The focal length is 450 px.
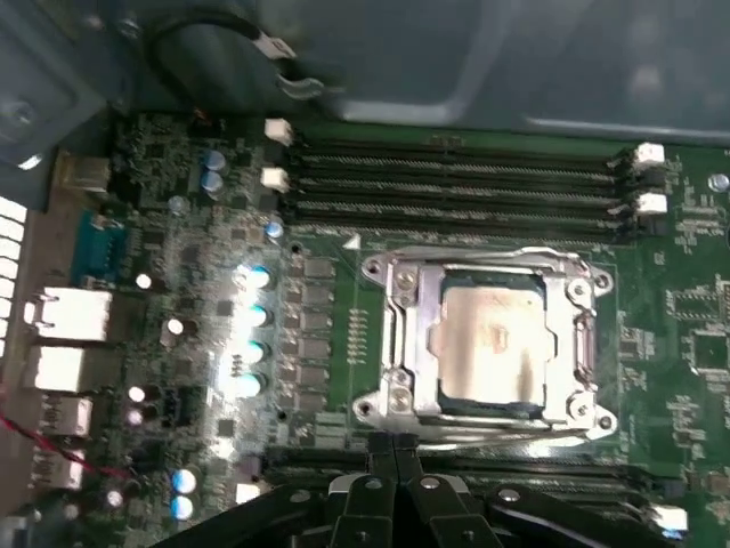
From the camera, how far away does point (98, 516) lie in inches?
6.60

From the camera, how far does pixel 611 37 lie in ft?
0.449

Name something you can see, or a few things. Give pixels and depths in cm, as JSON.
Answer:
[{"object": "silvery cpu cover", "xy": [405, 341], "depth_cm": 17.5}]

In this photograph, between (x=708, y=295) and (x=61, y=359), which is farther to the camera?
(x=708, y=295)

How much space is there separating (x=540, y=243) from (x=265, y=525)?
0.480 ft

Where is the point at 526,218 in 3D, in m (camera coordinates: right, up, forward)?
(0.068, 0.025, 0.188)

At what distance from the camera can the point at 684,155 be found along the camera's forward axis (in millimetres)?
194

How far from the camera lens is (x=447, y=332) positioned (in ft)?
0.571

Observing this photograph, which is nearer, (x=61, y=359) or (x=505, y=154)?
(x=61, y=359)

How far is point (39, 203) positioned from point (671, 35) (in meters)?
0.209

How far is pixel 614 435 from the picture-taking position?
6.93 inches

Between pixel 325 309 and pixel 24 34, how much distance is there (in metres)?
0.121

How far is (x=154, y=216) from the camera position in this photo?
0.185 m

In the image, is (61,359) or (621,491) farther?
(621,491)

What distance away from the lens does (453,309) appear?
17.5cm

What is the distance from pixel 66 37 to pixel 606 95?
0.583 feet

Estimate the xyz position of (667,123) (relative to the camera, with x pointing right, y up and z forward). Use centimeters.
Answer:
(12.6, 6.4, 18.4)

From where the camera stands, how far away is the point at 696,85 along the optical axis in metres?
0.158
